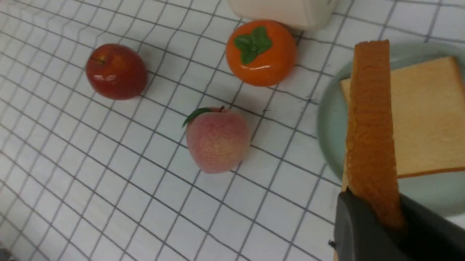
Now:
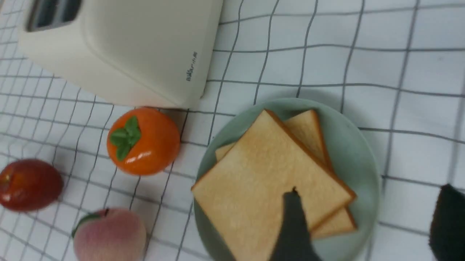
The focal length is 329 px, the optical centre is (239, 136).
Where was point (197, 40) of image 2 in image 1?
out of view
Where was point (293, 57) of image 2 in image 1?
[424, 11]
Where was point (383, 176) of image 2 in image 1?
out of view
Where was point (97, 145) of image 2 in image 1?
[191, 50]
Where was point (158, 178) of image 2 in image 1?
[261, 93]
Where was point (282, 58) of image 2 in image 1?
[414, 8]
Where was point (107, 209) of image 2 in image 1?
[222, 107]
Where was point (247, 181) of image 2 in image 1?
hidden
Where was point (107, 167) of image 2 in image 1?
[202, 73]
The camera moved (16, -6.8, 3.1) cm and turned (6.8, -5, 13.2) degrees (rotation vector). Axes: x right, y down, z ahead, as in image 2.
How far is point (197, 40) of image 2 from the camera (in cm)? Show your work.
Same point in image 1: out of view, so can't triangulate
Depth by eye ~ 36.6 cm
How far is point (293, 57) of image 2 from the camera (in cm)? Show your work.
Same point in image 1: (424, 11)
Lens distortion: small
With the camera's turn undone = (424, 11) rotated by (-6.8, 5, -13.2) degrees = (424, 7)
Parallax in x = 424 - 293 = 131 px
Pixels from centre = 424 - 239 = 185 px
Depth = (focal length * move right - pixels from centre * move ahead) / parallax = (329 * 16 - 185 * 3.1) / 131 = (5264 - 573.5) / 131 = 4690.5 / 131 = 35.8 cm
